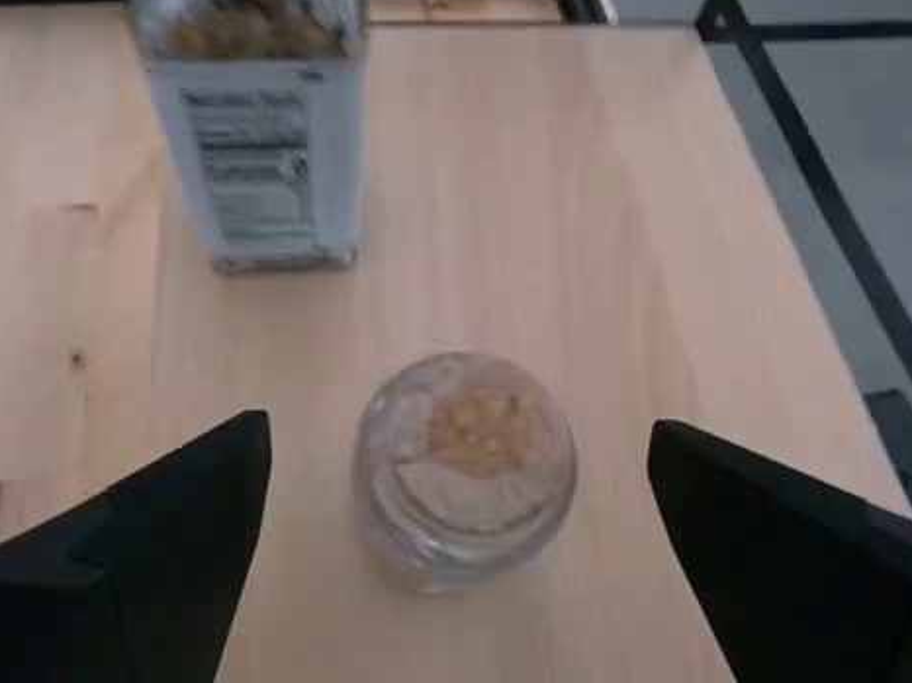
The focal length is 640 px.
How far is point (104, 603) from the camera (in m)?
0.058
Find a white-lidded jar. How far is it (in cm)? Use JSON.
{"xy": [251, 124], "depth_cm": 12.6}
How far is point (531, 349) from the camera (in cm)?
17.9
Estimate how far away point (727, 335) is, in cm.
18.6
